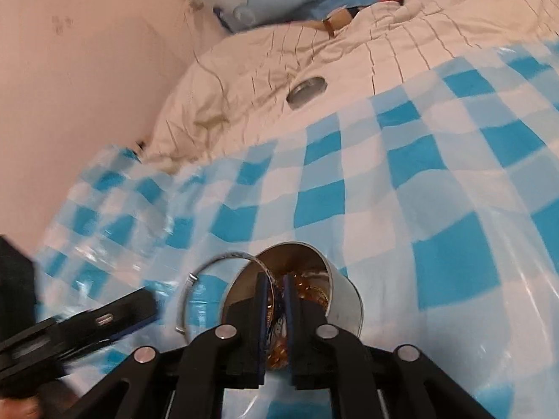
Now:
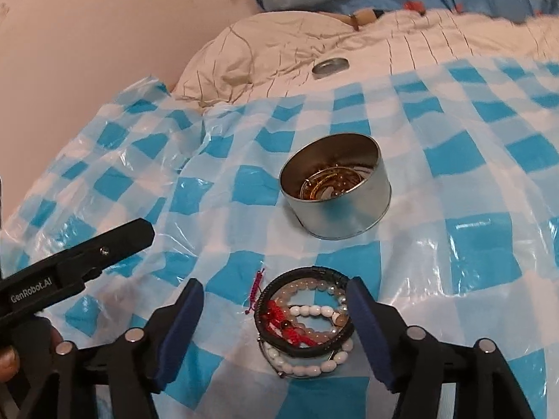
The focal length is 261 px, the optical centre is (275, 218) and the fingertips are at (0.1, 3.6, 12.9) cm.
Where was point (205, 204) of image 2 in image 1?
[169, 316]
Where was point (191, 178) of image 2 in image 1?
[152, 282]
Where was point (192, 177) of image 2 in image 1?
[153, 280]
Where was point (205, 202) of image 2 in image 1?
[169, 314]
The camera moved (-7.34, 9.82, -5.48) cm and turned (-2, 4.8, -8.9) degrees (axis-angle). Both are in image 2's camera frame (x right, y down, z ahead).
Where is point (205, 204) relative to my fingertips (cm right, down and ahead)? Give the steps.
In image 1: (169, 316)
Lens distortion: too large to triangulate
Depth by eye ≈ 31.2 cm
Right of the camera ≈ -8.6 cm
Down from the camera ≈ -1.8 cm
From the fingertips = (right, down, depth) - fingertips = (-8.6, -1.8, 31.2) - (0.1, 3.6, 12.9) = (-8.7, -5.4, 18.3) cm
If I closed now, would that point be between the fingertips? no
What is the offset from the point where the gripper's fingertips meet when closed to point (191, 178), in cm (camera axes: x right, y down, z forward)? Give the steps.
In image 1: (152, 282)
Lens distortion: too large to triangulate
Depth by eye ≈ 34.1 cm
Right of the camera ≈ -11.5 cm
Down from the camera ≈ -5.4 cm
From the fingertips = (right, down, depth) - fingertips = (-11.5, -5.4, 34.1) - (0.1, 3.6, 12.9) = (-11.6, -9.0, 21.2) cm
If I closed now, would that point be between the fingertips? no
